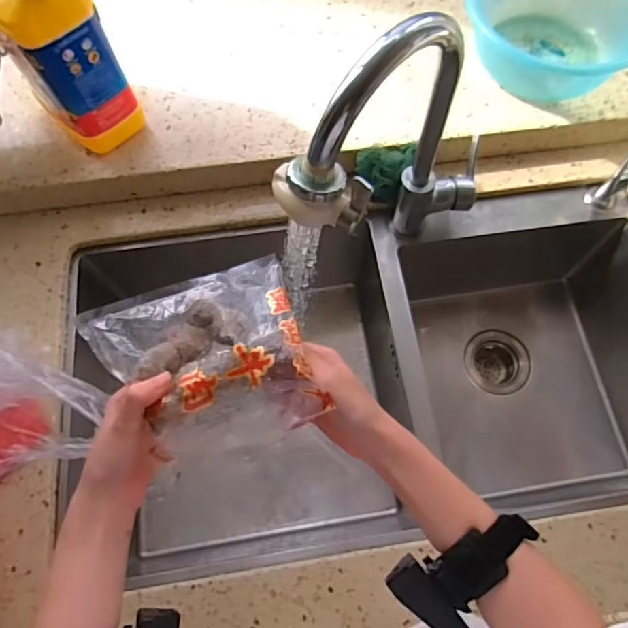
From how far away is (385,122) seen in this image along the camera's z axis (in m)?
0.68

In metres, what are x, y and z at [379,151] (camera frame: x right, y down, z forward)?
(0.086, -0.214, 0.648)

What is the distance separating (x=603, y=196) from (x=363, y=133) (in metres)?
0.36

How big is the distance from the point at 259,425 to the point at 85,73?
1.469 feet

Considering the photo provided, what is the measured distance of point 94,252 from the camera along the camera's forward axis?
70.0cm

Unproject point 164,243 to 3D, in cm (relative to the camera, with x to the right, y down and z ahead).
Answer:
(-20.6, -9.8, 70.5)

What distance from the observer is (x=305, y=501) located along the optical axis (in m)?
0.77

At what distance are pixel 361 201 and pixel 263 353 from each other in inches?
5.52

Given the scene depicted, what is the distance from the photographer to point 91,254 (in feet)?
2.29

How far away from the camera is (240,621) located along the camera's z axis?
525 millimetres

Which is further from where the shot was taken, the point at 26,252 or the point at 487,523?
the point at 26,252

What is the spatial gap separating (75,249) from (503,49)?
2.127ft

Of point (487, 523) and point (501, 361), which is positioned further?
point (501, 361)

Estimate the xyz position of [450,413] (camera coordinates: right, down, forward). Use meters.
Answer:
(0.217, 0.157, 0.791)

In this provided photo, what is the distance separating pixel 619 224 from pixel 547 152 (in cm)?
15.2

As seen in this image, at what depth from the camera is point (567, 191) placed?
2.340 feet

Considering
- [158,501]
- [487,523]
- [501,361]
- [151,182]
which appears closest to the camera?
[487,523]

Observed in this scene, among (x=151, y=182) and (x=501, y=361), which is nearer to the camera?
(x=151, y=182)

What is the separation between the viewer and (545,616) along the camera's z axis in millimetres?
332

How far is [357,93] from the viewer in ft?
1.16

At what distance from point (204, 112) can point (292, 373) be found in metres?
0.47

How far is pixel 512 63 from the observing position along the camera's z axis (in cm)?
67.9

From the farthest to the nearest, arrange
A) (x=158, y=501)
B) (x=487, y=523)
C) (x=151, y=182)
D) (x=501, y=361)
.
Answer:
(x=501, y=361), (x=158, y=501), (x=151, y=182), (x=487, y=523)
